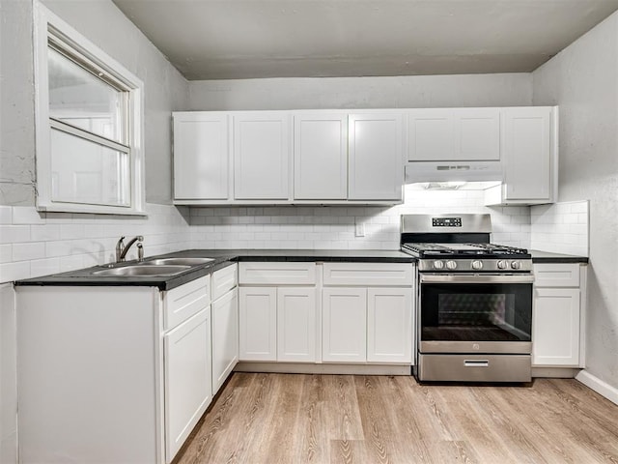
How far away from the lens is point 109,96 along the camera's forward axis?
2.41 metres

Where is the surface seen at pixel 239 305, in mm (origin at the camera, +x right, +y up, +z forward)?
(-532, -569, 2875)

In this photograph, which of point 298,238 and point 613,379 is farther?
point 298,238

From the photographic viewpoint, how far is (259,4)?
2.35 m

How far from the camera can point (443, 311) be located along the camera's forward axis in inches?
107

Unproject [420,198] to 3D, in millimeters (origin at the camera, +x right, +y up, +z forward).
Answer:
(1026, 306, 3434)

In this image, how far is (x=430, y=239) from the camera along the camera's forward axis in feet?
11.1

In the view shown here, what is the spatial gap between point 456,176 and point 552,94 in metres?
1.11

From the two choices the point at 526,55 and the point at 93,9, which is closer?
the point at 93,9

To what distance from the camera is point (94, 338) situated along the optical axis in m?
1.63

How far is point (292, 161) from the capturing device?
3.12 metres

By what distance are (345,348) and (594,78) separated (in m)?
2.65

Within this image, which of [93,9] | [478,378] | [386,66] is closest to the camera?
[93,9]

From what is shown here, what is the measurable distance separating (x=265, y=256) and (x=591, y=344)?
2.48 m

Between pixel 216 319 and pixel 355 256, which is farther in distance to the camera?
pixel 355 256

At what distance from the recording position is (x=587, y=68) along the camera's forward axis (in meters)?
2.73

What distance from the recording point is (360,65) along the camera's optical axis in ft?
10.5

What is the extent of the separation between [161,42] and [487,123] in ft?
8.64

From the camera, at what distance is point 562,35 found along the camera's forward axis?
2.74 metres

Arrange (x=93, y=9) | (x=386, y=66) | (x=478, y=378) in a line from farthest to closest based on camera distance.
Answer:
(x=386, y=66)
(x=478, y=378)
(x=93, y=9)

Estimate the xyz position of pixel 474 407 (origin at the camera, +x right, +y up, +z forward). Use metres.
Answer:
(1.06, -1.12, 2.39)

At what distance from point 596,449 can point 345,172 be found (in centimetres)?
233

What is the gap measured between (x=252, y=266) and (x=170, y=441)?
1.37 metres
